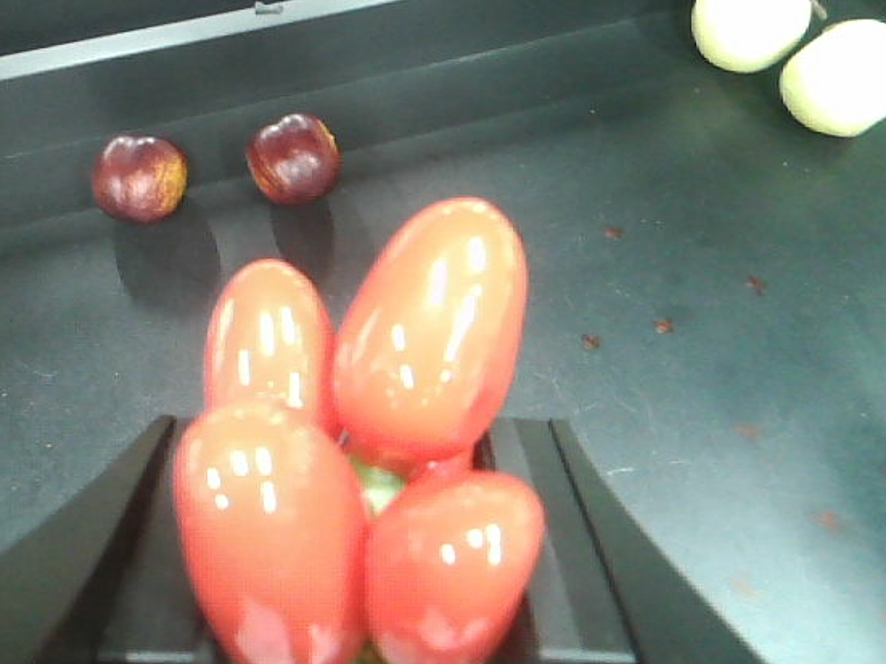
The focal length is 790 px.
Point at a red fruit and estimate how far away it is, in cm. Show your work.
Position in the image: (270, 510)
Endpoints: (185, 557), (366, 527)
Apparent size = sqrt((366 - 185)^2 + (557 - 527)^2) = 183 px
Real size ≈ 1.9 cm
Depth = focal length * real size / apparent size = 790 * 1.9 / 183 = 8.2 cm
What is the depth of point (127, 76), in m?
0.60
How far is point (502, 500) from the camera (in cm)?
8.1
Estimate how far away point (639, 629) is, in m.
0.07
